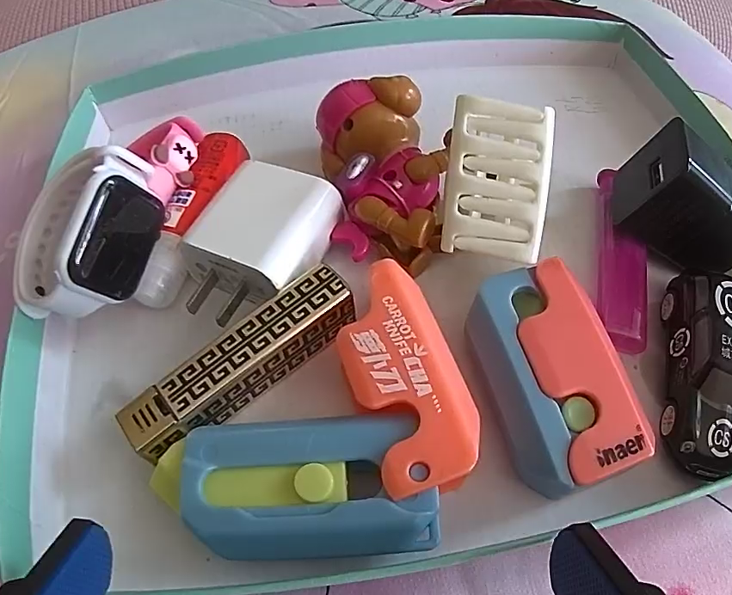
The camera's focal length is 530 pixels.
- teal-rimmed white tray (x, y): (33,365)
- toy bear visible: Yes
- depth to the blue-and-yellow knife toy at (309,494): 129 millimetres
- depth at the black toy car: 138 millimetres
